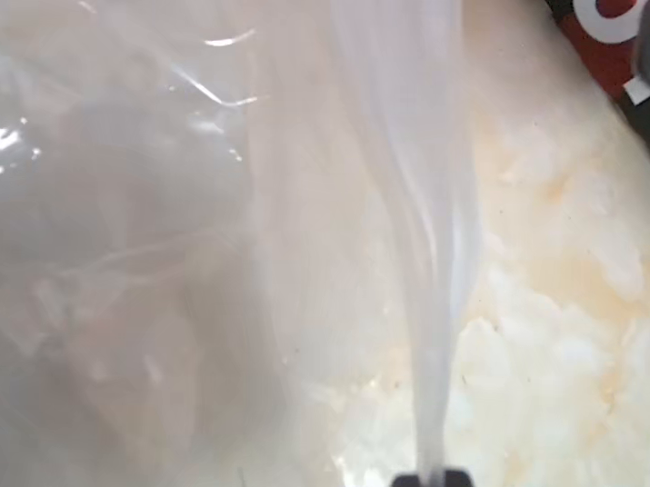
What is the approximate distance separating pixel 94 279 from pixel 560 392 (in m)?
0.16

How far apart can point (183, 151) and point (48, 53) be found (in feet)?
0.13

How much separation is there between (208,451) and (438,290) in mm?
81

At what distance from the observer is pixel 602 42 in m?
0.23

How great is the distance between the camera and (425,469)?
18.4 cm

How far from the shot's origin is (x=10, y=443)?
0.513ft

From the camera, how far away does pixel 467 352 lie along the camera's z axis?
20.4 cm

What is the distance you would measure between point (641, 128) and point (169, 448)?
0.21 metres

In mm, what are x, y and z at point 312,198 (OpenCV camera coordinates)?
(-2, -14, 191)

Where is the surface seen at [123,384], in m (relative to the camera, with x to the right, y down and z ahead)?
(-0.047, 0.031, 0.166)

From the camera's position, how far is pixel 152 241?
173 mm

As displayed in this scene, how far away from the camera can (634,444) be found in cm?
22.6

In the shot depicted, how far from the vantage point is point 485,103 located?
22.3 centimetres

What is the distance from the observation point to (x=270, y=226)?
0.18 metres

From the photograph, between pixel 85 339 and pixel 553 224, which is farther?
pixel 553 224

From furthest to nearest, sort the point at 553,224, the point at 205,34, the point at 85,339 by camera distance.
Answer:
the point at 553,224
the point at 205,34
the point at 85,339

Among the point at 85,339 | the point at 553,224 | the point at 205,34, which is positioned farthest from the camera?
the point at 553,224

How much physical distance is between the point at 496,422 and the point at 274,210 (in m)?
0.10

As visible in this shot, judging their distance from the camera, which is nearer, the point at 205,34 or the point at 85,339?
the point at 85,339

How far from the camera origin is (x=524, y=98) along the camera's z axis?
0.23 m

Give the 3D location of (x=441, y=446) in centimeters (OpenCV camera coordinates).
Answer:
(3.7, 5.6, 18.9)

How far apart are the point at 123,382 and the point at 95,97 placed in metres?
0.07

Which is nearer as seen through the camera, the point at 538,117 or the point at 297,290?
the point at 297,290
